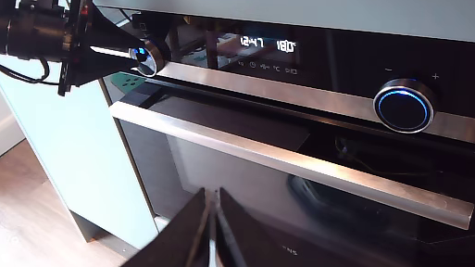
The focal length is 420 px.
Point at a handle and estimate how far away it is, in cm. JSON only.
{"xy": [292, 160], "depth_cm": 53.2}
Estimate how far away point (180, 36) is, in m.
0.586
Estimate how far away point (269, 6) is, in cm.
45.5
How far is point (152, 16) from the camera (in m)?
0.590
